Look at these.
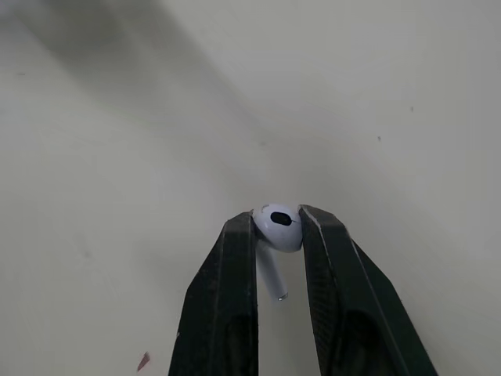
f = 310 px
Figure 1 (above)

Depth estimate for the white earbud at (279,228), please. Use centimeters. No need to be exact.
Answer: 9 centimetres
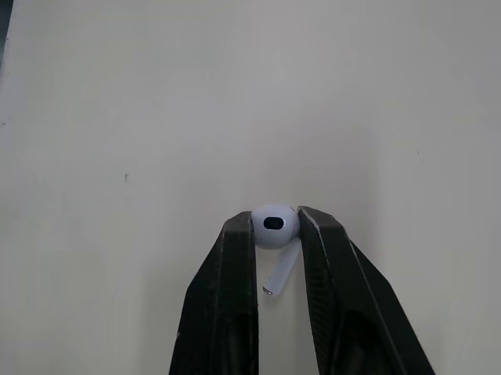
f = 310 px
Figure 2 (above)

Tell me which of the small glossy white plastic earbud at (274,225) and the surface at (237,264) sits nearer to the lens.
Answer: the surface at (237,264)
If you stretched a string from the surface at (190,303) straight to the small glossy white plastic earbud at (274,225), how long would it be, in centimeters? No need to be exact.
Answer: 4 centimetres
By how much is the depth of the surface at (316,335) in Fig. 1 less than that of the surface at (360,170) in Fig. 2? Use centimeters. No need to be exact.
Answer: 5 centimetres
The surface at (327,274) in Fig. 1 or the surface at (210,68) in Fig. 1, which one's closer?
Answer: the surface at (327,274) in Fig. 1
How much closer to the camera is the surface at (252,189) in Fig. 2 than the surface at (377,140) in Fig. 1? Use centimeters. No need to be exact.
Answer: 3 centimetres
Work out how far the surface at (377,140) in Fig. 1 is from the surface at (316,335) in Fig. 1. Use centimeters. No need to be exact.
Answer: 10 centimetres
